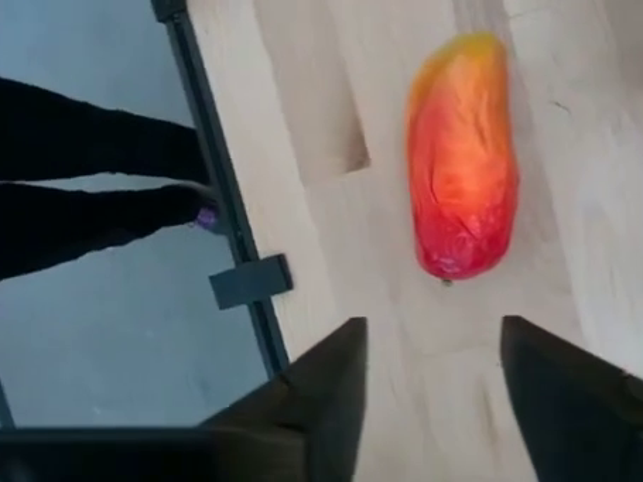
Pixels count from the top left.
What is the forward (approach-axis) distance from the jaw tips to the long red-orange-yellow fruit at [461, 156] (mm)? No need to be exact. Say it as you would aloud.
one hundred fourteen millimetres

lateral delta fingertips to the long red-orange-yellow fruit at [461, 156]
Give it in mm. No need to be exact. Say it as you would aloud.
right twenty-two millimetres

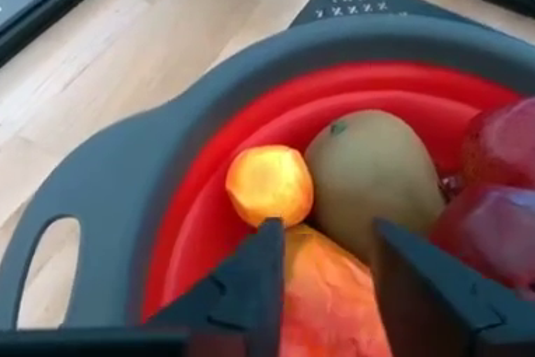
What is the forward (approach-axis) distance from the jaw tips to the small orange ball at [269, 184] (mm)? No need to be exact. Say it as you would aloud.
thirty-two millimetres

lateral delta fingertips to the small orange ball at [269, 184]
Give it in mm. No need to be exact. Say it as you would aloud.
left fifteen millimetres

